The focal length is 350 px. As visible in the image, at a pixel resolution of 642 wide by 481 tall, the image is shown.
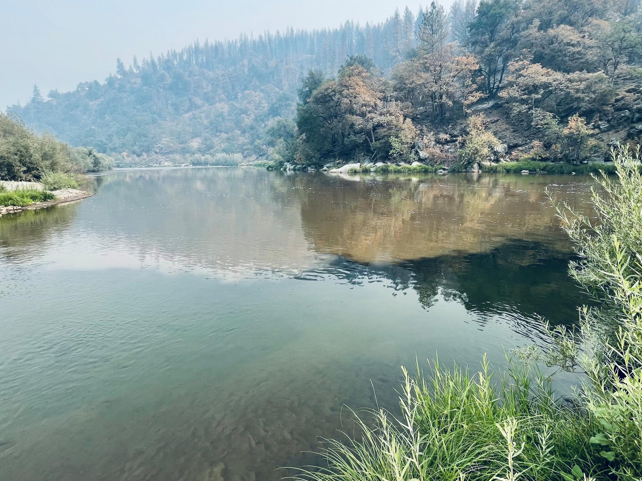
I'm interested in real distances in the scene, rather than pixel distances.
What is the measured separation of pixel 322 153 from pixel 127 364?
67.5 metres

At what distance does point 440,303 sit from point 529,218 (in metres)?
12.7

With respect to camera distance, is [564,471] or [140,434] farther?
[140,434]

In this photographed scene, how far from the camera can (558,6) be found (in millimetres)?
56719

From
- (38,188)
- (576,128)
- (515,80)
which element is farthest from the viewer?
(515,80)

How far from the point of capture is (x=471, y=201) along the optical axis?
25006 millimetres

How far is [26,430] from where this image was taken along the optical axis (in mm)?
5542

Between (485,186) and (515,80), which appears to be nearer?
(485,186)

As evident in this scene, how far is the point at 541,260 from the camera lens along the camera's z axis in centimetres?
1188

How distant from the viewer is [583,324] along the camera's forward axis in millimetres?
4930

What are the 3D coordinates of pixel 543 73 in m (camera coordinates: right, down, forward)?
(33.59, -25.33, 50.21)

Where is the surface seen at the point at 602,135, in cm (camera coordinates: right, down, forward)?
(3519, -1323, 4197)

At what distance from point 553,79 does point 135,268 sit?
57851 millimetres

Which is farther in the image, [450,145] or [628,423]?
[450,145]

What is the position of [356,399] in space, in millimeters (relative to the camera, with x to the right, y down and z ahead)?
(572, 2473, 5798)

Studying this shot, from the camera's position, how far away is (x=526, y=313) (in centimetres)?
837

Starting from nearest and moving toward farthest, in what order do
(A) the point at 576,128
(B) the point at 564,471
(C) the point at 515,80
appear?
(B) the point at 564,471 < (A) the point at 576,128 < (C) the point at 515,80

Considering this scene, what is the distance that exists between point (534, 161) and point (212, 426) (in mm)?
52360

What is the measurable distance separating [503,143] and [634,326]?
191ft

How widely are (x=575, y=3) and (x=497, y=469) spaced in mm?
80456

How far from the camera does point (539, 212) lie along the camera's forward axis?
1973 cm

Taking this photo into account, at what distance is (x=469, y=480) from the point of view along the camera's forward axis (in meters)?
3.23

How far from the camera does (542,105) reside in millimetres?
49532
